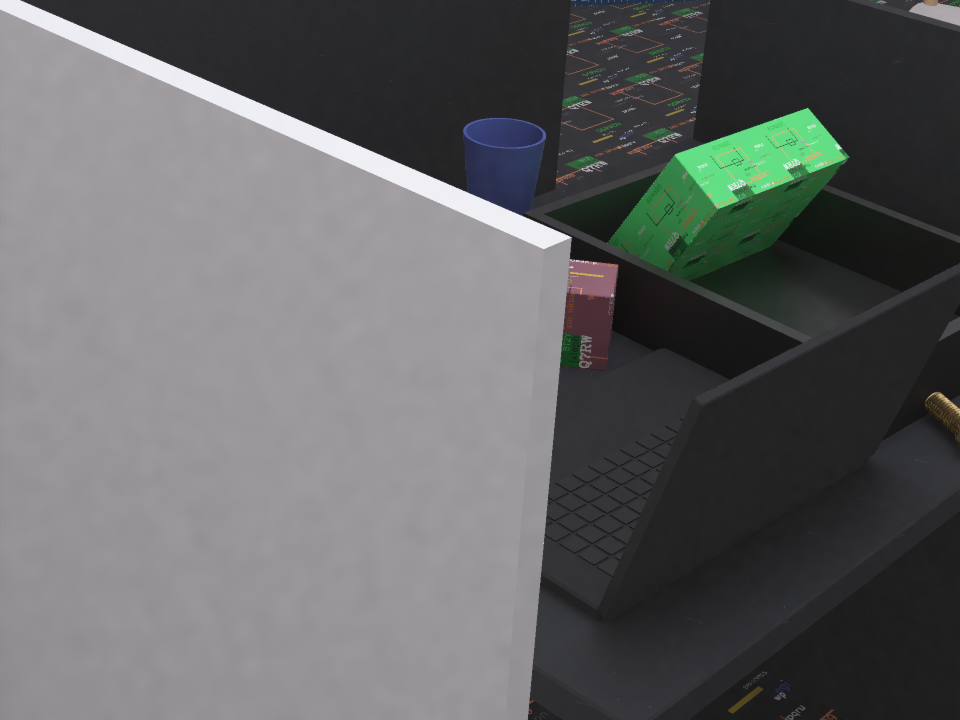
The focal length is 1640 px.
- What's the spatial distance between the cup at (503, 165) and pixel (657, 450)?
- 0.4 m
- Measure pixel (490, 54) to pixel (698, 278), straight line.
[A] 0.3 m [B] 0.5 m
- [B] 0.5 m
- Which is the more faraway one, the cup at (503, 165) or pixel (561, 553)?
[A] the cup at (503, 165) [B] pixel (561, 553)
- [A] the cup at (503, 165)
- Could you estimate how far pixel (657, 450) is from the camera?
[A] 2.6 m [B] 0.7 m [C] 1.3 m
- [C] 1.3 m
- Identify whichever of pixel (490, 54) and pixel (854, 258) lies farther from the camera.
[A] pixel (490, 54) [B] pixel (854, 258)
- [A] pixel (490, 54)
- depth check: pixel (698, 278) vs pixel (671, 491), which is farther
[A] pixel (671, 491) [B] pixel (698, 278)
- [B] pixel (698, 278)
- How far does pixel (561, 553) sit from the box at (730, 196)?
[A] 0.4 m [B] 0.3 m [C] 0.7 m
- [A] 0.4 m
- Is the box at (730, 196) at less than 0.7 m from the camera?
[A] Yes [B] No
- [B] No
